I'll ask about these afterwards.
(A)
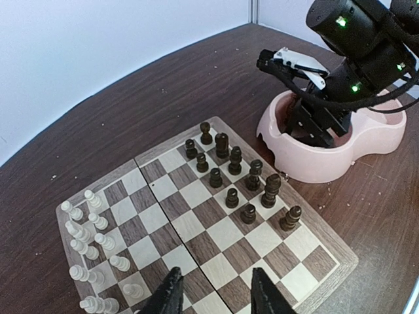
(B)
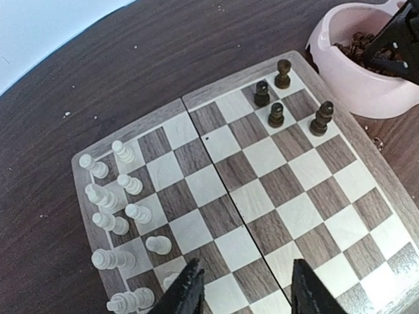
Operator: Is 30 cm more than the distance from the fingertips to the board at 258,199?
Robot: Yep
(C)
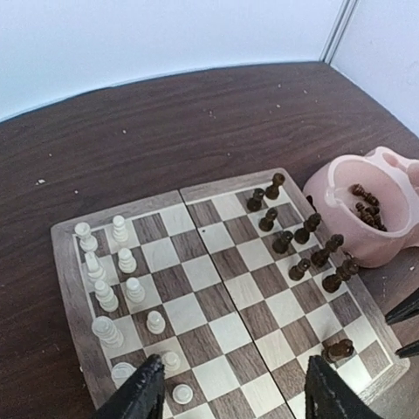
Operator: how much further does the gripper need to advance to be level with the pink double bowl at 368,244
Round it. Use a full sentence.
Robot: Moving straight along its axis, the tool tip reaches the level of the pink double bowl at 368,244 after 21 cm.
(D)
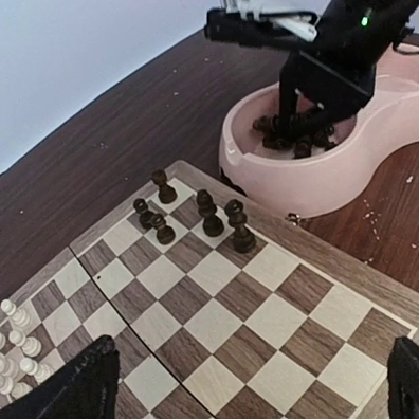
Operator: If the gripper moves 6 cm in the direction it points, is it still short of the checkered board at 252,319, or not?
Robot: Yep
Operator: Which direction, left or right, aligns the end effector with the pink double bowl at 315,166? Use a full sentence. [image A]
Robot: Relative to my fingers, the pink double bowl at 315,166 is on my right.
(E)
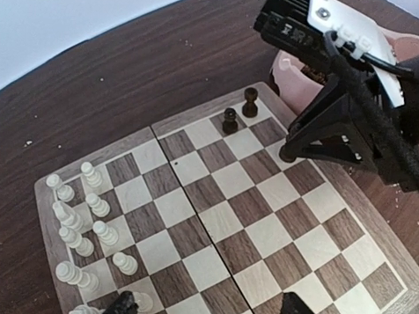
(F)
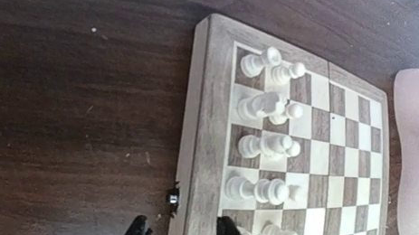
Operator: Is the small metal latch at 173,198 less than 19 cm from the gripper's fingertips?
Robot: Yep
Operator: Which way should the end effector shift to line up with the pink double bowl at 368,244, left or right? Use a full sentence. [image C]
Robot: In the photo, the pink double bowl at 368,244 is found to the right of the gripper.
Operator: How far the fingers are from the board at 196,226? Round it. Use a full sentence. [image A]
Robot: The distance from the fingertips to the board at 196,226 is 15 cm.
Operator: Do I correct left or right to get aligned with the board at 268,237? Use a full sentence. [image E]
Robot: To bring the tool in line with the board at 268,237, nudge it right.
